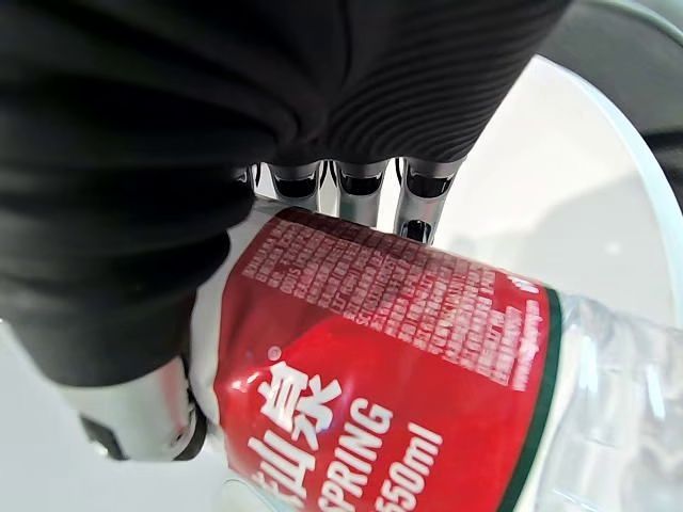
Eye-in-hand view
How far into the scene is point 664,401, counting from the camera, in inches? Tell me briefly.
Somewhere near 2.7 inches.
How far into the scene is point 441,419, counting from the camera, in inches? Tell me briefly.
Somewhere near 2.7 inches.
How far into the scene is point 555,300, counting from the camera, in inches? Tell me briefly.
Somewhere near 3.3 inches.
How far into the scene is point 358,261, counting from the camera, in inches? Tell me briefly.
Somewhere near 3.4 inches.
